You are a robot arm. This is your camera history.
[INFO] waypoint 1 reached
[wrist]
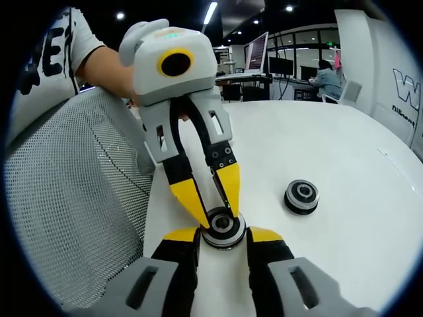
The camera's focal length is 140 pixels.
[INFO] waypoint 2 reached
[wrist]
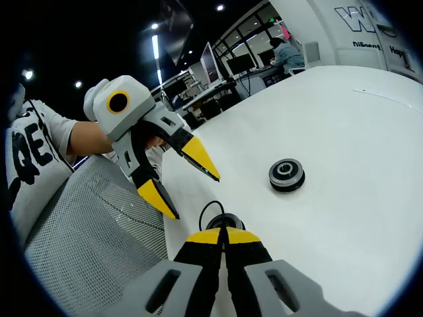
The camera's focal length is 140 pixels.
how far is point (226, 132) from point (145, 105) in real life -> 25.4 centimetres
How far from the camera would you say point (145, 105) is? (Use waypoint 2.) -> 14.7 centimetres
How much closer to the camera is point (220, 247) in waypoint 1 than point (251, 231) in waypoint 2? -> 2.3 centimetres
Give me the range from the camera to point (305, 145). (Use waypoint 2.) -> 18.2 centimetres
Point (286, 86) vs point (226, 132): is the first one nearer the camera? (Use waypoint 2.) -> no
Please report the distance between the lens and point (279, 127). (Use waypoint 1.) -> 30.6 centimetres
